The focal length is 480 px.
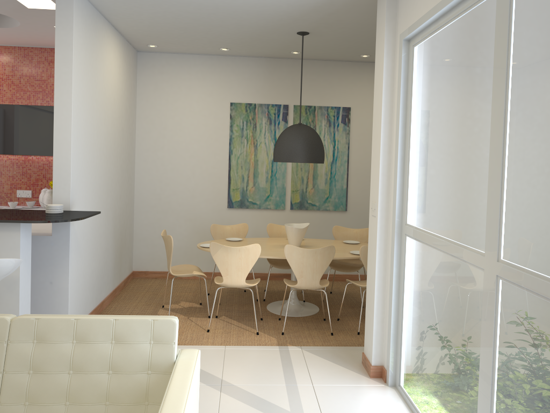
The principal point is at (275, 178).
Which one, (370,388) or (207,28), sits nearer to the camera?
(370,388)

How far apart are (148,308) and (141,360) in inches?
130

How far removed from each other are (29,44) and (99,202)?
9.43 feet

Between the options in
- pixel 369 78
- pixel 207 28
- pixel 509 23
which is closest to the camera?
pixel 509 23

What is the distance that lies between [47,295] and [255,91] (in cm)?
383

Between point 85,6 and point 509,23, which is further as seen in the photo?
point 85,6

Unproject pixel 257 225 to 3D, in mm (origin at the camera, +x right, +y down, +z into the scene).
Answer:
(-259, 672, 6853)

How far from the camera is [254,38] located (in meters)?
5.80

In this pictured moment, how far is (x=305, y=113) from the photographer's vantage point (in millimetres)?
6821

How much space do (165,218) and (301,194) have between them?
6.47 ft

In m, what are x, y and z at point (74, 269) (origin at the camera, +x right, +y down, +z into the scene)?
(-1.85, 0.84, 4.39)

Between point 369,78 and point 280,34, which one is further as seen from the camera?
point 369,78

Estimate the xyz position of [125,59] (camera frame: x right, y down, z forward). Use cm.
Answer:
(-189, -149, 601)

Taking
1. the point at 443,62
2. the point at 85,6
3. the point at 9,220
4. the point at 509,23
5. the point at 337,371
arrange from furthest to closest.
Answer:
the point at 85,6 → the point at 337,371 → the point at 9,220 → the point at 443,62 → the point at 509,23

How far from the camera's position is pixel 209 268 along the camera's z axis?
6.83 meters

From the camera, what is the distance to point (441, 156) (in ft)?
9.75

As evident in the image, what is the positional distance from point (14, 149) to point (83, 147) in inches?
92.5

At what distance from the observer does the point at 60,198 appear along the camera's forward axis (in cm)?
424

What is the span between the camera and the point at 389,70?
3.74 metres

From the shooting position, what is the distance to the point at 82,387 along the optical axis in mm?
2202

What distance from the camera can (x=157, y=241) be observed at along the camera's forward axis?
6770 mm

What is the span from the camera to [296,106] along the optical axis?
6810 mm

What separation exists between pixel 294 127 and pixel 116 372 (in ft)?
11.8
